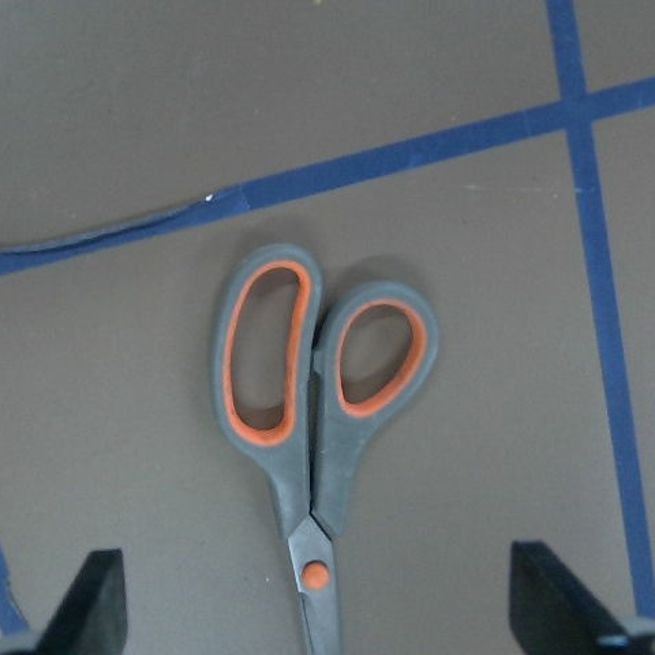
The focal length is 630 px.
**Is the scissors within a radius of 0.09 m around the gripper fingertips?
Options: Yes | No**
Yes

